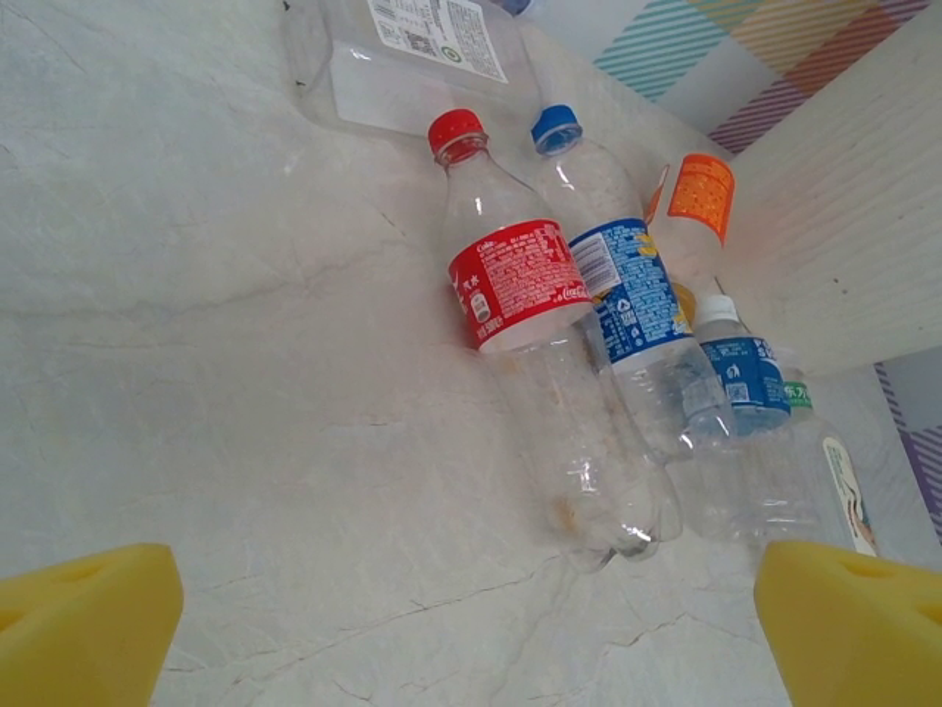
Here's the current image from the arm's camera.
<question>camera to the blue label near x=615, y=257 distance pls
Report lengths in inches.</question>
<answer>Around 12.8 inches.</answer>
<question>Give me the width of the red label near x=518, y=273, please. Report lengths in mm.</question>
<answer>Around 58 millimeters.</answer>
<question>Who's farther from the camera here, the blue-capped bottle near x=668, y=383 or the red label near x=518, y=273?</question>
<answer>The blue-capped bottle.</answer>
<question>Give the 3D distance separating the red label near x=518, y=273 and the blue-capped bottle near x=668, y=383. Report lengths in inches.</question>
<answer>Around 4.3 inches.</answer>
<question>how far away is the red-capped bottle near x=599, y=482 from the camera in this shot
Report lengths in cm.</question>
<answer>Around 27.2 centimeters.</answer>
